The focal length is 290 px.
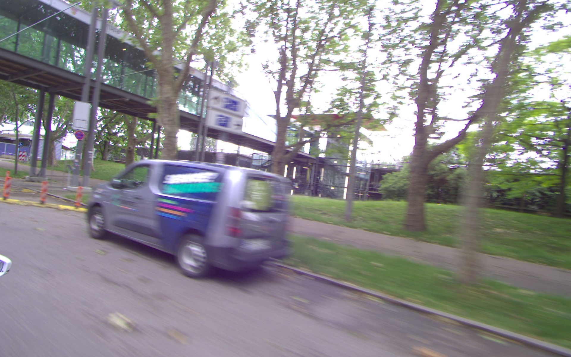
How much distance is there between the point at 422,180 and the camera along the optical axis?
12129 millimetres

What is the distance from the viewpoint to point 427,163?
1201 centimetres

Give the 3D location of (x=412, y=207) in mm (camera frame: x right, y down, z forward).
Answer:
(5302, 849, 12343)

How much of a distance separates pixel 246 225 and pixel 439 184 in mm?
29098

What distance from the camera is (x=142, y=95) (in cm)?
1640

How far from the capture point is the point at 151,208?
5108 millimetres

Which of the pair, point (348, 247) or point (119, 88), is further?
point (119, 88)

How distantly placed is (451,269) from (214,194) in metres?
6.29

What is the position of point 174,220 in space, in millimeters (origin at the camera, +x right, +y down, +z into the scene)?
(-1849, 531, 4824)

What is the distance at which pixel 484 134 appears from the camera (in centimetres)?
509

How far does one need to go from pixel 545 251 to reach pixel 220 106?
11.9m

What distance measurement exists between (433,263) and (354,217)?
8.25m

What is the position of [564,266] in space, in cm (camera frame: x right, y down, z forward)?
(855, 236, 904)

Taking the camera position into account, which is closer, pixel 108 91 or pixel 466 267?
pixel 466 267

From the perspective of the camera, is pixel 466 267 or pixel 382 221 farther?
pixel 382 221

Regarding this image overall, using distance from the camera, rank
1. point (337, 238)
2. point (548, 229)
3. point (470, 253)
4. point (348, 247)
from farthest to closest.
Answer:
point (548, 229), point (337, 238), point (348, 247), point (470, 253)

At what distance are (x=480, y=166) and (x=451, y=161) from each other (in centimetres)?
2335

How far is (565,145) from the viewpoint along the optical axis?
16.5 meters

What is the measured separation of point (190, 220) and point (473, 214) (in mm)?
5008

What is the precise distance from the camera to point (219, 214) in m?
4.33

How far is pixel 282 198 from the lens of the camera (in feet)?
17.2

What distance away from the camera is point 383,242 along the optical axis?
33.1 feet

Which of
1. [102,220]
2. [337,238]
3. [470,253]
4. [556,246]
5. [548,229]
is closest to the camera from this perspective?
[470,253]
